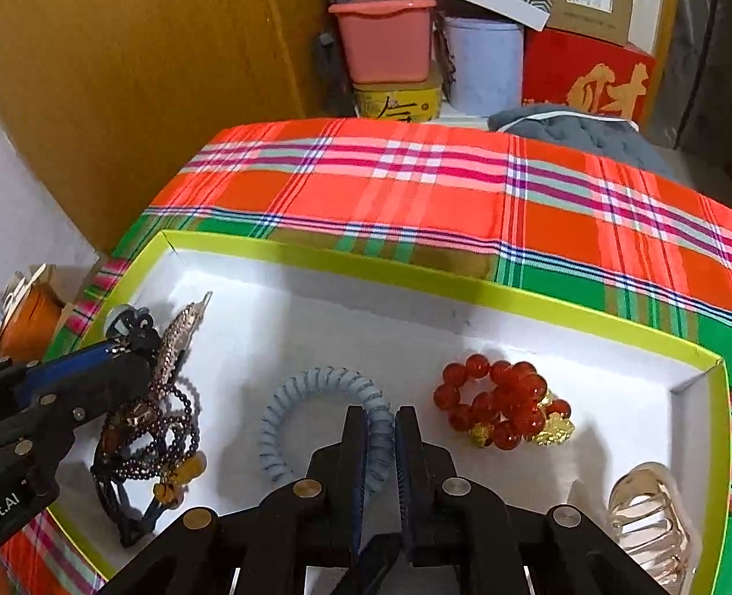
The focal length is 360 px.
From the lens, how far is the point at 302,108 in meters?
0.560

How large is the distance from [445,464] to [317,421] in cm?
6.0

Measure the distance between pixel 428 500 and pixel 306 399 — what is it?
0.245 feet

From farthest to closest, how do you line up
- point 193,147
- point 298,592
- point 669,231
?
1. point 193,147
2. point 669,231
3. point 298,592

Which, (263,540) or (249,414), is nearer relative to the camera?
(263,540)

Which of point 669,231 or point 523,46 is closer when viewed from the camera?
point 669,231

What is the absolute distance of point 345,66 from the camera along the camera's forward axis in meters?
0.673

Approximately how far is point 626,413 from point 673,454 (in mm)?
32

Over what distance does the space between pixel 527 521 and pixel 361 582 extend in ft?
0.179

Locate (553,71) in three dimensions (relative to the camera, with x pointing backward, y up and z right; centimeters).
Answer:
(-68.3, 59.0, 46.4)

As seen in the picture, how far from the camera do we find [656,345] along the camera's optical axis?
0.103 metres

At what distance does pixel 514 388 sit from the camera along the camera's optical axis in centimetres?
10.5

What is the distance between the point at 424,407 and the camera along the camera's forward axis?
0.129 meters

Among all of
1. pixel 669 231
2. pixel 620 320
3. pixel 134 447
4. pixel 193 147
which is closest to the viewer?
pixel 620 320

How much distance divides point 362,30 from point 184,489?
2.606ft

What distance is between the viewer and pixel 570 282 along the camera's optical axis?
0.155m

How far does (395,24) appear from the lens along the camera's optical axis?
57.6 centimetres

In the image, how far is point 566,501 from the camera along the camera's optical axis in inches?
3.89

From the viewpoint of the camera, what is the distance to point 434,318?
144 mm

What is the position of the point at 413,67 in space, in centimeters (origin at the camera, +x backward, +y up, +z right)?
(-67.5, 51.7, 10.0)

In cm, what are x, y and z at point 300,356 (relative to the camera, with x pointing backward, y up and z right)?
(-14.8, -2.5, -2.8)

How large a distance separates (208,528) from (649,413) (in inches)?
6.44

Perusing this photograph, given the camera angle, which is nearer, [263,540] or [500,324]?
[263,540]
